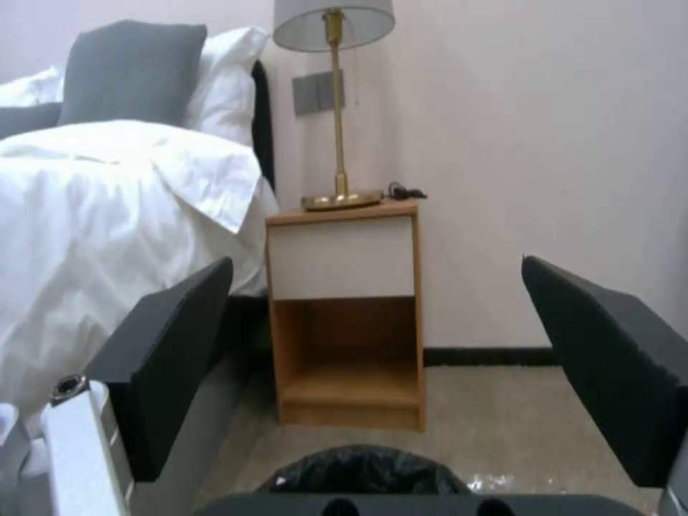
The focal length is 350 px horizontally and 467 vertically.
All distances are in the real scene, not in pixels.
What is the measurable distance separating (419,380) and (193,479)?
0.547m

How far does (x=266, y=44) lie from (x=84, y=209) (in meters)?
0.851

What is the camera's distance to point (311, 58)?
114.0cm

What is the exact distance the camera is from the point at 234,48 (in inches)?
41.57

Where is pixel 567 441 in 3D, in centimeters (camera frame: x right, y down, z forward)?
(51.7, 31.8, 81.1)

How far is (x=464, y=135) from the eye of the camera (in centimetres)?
107.8

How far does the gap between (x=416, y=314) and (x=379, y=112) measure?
0.523 meters

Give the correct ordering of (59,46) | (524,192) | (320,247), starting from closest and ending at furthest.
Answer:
(320,247), (524,192), (59,46)

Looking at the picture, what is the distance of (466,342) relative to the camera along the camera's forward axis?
1.160m

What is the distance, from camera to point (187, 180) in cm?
63.3

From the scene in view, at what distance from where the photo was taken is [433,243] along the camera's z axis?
3.741 ft

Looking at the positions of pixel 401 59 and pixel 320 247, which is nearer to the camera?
pixel 320 247

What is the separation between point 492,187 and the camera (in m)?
1.081

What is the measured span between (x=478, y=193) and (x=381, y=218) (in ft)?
1.407

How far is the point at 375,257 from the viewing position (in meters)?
0.845

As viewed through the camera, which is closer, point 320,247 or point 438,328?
point 320,247

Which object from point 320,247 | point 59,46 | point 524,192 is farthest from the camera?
point 59,46

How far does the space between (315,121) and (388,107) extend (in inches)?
9.56

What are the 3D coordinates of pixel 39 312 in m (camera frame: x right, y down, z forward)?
(-0.334, 0.043, 0.378)

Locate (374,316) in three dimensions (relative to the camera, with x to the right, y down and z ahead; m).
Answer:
(0.095, 0.142, 1.182)

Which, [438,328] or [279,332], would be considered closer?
[279,332]

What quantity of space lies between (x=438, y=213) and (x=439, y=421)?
1.569 feet

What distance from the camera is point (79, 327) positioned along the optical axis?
1.371 ft
